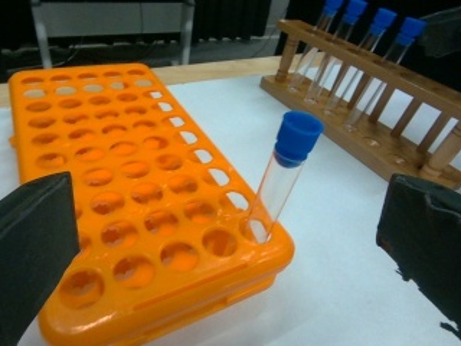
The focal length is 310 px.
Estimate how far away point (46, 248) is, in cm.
7.4
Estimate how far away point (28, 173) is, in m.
0.18
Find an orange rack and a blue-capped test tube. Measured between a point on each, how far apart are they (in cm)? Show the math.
Orange rack: pixel (169, 263), depth ≈ 15.1 cm
Blue-capped test tube: pixel (301, 127), depth ≈ 12.2 cm
Gap across the image ≈ 8.2 cm
Depth gap = 15.1 − 12.2 = 2.9 cm
Total distance = √(gap across the image² + depth gap²) = √(8.2² + 2.9²) = 8.7 cm
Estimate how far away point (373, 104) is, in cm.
41.5
